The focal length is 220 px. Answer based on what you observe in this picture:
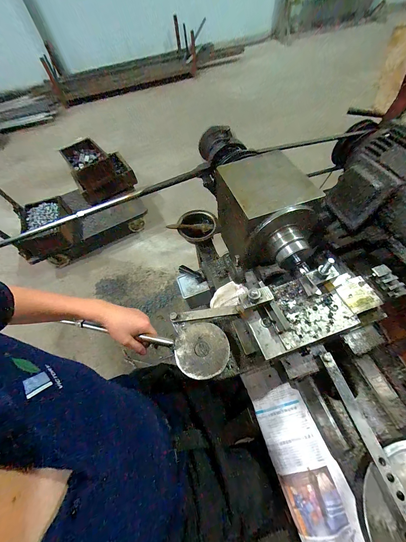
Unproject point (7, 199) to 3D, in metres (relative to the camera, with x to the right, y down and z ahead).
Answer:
(-1.365, -0.502, 1.526)

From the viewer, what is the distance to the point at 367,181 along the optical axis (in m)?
0.50

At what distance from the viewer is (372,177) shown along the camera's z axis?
0.49 metres

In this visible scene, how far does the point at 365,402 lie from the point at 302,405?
0.11 m

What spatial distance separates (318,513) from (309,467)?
2.42 inches

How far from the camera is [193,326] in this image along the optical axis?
426 millimetres

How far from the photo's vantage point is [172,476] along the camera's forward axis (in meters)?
0.41

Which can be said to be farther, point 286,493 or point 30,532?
point 286,493

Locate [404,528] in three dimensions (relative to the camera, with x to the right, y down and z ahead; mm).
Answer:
(260, 332, 282)

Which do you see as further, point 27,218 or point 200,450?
point 27,218

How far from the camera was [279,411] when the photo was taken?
45.8cm

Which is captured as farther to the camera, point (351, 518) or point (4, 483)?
point (351, 518)

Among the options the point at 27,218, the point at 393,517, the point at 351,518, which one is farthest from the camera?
the point at 27,218

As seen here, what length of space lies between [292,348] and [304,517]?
0.31 meters

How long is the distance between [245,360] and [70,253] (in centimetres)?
167.0

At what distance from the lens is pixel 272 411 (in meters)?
0.46

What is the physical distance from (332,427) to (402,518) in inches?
4.33

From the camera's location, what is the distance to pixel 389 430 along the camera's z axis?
0.36 m

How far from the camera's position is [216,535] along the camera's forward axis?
1.306 ft

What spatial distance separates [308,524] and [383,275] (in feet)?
1.53

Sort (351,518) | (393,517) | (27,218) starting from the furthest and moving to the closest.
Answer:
(27,218)
(351,518)
(393,517)

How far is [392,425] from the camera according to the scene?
1.199ft

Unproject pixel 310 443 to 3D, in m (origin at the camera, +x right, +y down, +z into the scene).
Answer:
(0.206, 0.330, 0.419)
